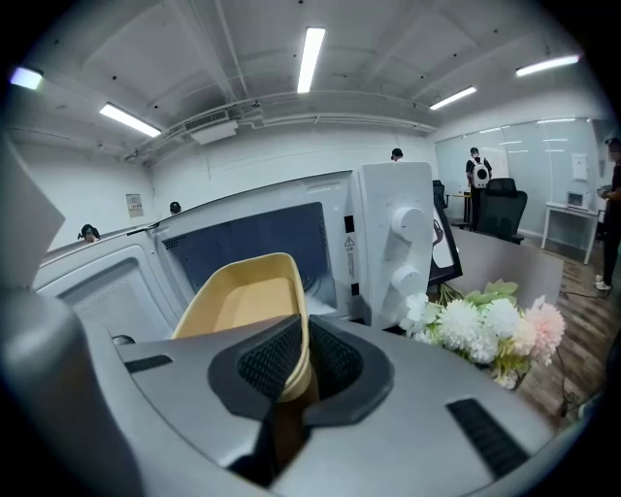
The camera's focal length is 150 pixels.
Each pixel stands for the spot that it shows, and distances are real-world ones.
pixel (401, 216)–pixel (279, 111) distance:
364.6 centimeters
pixel (319, 180)–pixel (305, 323) distance:
15.8 centimeters
pixel (218, 289)–pixel (261, 156) distance:
362.4 centimeters
farther item, pixel (319, 180) vs pixel (279, 111):
Pixel (279, 111)
camera-to-pixel (218, 289) distance:
16.4 centimeters
